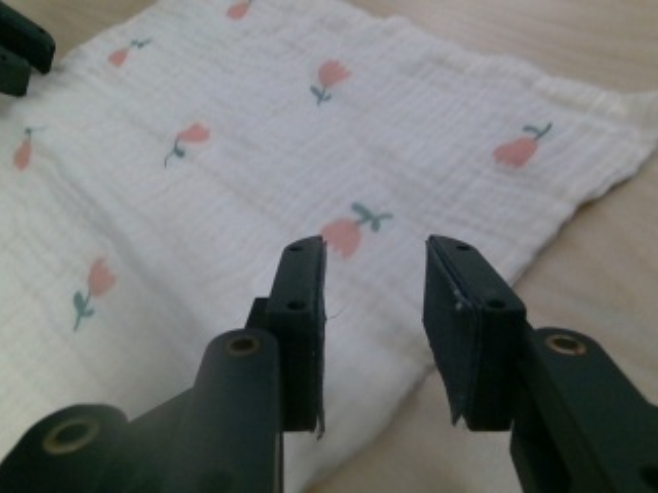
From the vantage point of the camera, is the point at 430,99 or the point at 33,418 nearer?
the point at 33,418

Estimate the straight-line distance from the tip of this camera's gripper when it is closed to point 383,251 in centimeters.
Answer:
5.0

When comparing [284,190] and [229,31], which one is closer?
[284,190]

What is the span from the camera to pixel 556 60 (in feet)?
0.646

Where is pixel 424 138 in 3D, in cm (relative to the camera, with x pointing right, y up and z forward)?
(4.0, 4.5, 18.6)

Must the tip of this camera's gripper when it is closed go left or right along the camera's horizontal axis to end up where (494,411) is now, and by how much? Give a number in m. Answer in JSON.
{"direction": "right", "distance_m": 0.017}

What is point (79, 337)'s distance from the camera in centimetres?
16.7

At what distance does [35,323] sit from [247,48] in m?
0.172

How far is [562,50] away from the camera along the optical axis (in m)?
0.200

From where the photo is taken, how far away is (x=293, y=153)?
0.196 meters

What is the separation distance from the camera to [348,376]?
13.9 cm

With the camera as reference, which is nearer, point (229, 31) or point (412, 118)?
point (412, 118)

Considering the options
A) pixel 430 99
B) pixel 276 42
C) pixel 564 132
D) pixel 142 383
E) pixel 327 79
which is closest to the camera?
pixel 142 383

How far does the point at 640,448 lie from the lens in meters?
0.048

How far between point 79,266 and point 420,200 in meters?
0.142

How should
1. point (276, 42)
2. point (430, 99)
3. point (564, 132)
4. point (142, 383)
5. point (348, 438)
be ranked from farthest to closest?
1. point (276, 42)
2. point (430, 99)
3. point (564, 132)
4. point (142, 383)
5. point (348, 438)

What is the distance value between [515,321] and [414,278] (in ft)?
0.268

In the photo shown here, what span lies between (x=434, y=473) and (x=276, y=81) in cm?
18.8

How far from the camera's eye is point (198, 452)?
0.158ft

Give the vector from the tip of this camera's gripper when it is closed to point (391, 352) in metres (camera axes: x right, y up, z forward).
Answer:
(0.009, -0.027, 0.028)

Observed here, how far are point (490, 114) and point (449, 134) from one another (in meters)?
0.020

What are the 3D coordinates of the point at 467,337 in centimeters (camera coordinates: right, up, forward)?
(2.4, -1.6, 7.5)

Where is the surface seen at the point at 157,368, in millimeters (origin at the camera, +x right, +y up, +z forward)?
(-59, -42, 154)

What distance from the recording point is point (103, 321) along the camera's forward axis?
0.169 m

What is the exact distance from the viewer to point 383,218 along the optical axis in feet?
0.553

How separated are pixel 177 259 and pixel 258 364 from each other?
0.125 meters

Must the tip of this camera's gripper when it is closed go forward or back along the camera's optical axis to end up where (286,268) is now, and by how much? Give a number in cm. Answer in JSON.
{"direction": "back", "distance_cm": 2.4}
